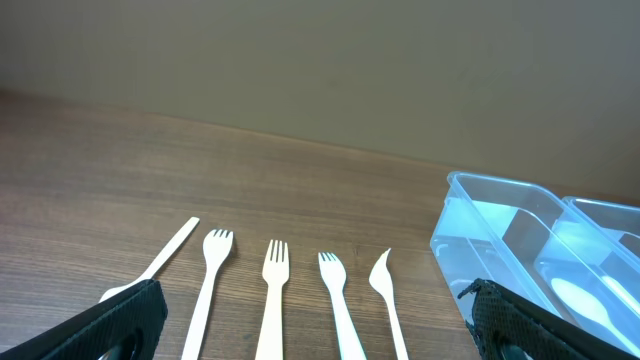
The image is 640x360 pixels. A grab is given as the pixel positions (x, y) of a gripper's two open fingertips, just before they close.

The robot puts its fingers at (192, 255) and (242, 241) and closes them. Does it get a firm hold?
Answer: Yes

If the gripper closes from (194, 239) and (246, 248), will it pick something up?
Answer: Yes

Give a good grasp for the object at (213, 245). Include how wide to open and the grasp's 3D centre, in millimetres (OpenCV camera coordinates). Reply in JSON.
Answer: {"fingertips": [[191, 252], [239, 259]], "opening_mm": 48, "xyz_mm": [-105, 75, 324]}

